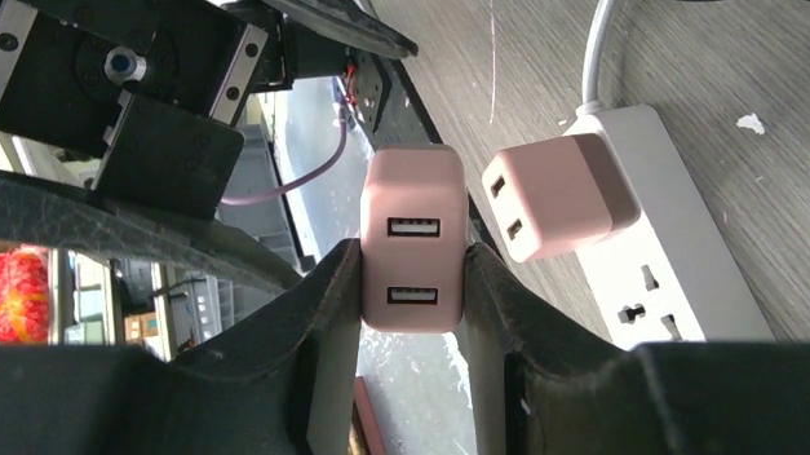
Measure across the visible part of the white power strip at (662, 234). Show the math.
Actual size ≈ 5.6 cm
Opposite edges: (585, 275), (708, 211)
Size in the image = √((708 - 585)² + (275 - 211)²) = 139 px
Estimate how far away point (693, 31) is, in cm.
21.2
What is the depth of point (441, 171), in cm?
13.6
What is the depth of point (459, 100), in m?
0.395
